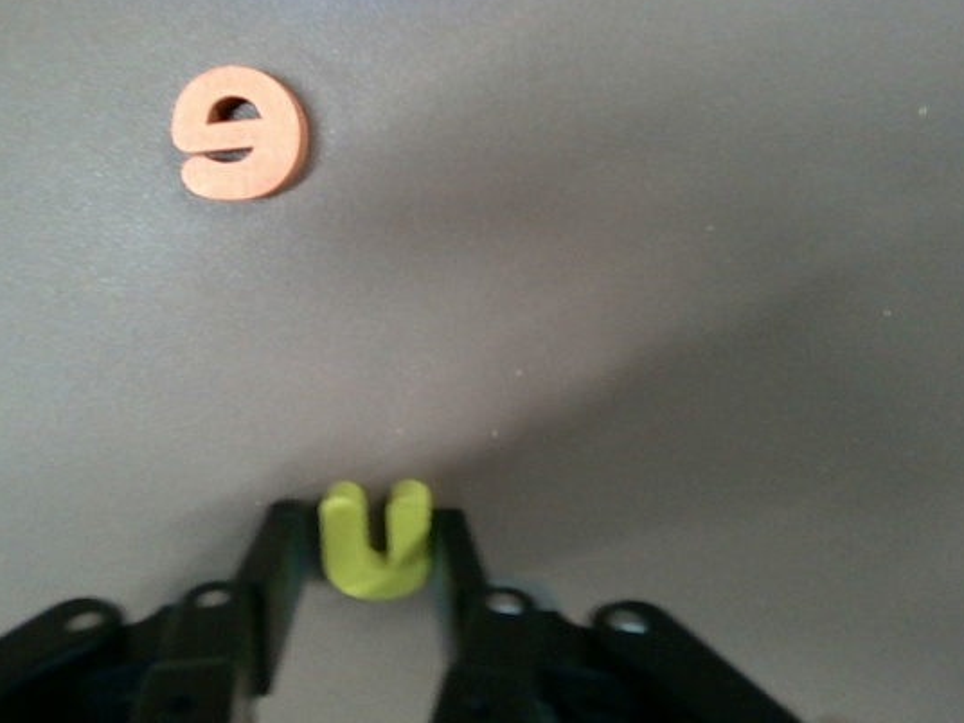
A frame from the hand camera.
**Question:** how wide would u say the orange letter is
(Unit: cm) Tell me briefly.
**Answer:** roughly 2.7 centimetres

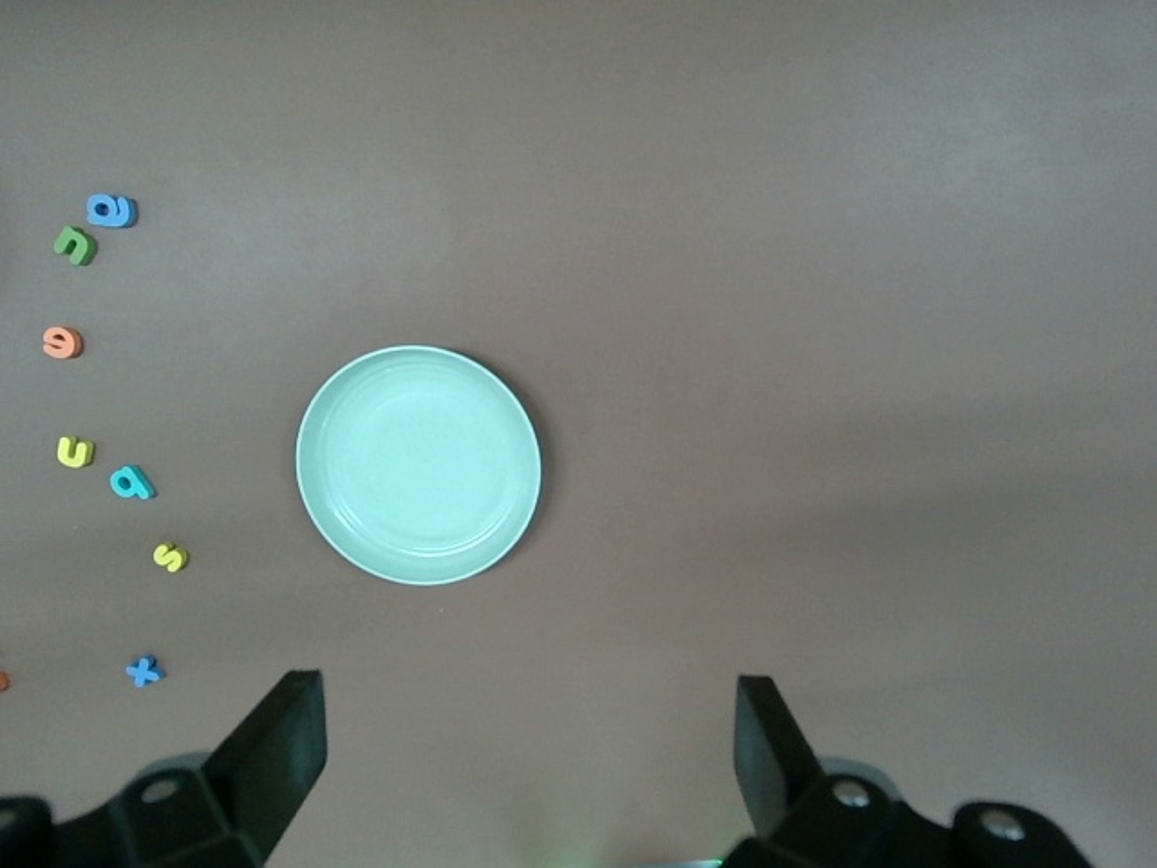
**Question:** how wide would u say the green plate is
(Unit: cm) Tell me briefly.
**Answer:** roughly 19.9 centimetres

